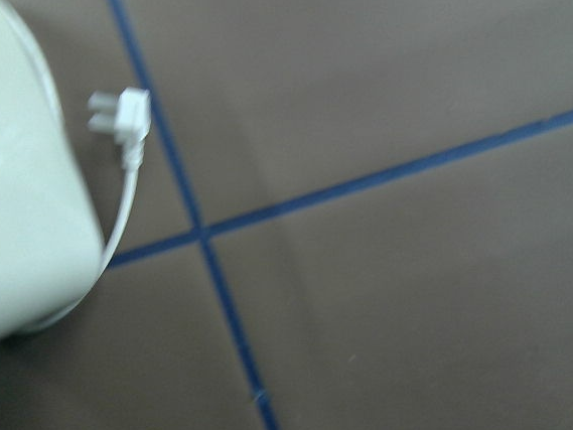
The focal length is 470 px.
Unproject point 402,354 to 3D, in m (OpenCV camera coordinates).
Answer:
(0.087, 0.105, 0.349)

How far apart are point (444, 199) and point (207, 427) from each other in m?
0.250

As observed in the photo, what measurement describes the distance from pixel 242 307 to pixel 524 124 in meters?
0.247

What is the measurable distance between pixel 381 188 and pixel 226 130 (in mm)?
123

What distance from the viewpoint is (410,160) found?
34.3 centimetres

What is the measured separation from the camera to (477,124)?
338mm

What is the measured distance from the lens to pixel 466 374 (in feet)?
1.134

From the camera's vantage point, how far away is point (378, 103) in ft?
1.124

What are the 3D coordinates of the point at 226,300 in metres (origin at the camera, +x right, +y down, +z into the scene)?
(-0.046, 0.065, 0.357)

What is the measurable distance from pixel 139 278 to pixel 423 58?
268 millimetres

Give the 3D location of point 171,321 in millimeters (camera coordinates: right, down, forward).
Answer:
(-88, 82, 361)

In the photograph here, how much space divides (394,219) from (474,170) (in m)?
0.067

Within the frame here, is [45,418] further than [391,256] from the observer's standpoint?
Yes

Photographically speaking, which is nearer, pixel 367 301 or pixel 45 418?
pixel 367 301

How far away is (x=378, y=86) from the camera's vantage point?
0.342 metres

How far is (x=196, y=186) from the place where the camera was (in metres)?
0.355

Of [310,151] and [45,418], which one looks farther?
[45,418]

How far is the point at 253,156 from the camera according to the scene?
351 mm

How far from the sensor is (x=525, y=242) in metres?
0.339

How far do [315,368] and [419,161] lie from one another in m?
0.173

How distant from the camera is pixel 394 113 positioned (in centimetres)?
34.2
